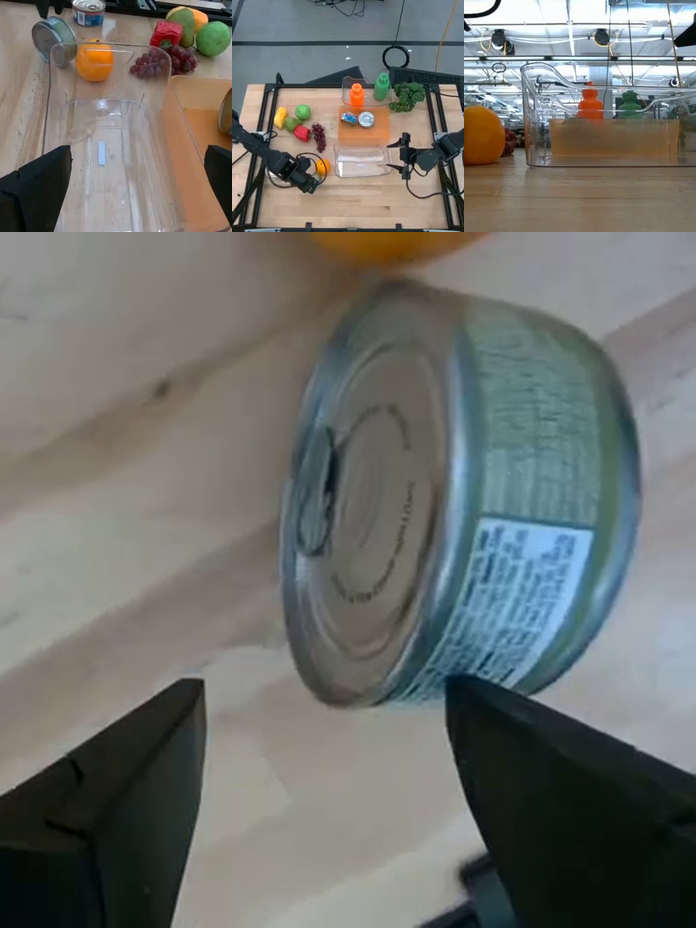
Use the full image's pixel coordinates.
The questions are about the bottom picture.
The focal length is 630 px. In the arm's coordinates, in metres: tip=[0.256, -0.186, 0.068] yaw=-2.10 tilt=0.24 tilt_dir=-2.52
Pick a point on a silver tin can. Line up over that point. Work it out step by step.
Silver tin can: at (457, 523)
Spot straight below the gripper: (241, 533)
Offset right in the picture ≈ 0.020 m
Offset up in the picture ≈ 0.030 m
Picture right, in the arm's axes = (cos(yaw), sin(yaw)) = (cos(-2.10), sin(-2.10)) = (-0.505, -0.863)
Picture up, in the arm's axes = (-sin(yaw), cos(yaw)) = (0.863, -0.505)
Move = offset right × picture right + offset up × picture up = 0.020 × (-0.505, -0.863) + 0.030 × (0.863, -0.505) = (0.016, -0.032) m
New position = tip + move = (0.256, -0.186) + (0.016, -0.032) = (0.272, -0.218) m
Length of the move = √(0.016² + (-0.032)²) = 0.036 m
Lined up before moving (within 0.02 m)? 0.036 ≥ 0.02, so no
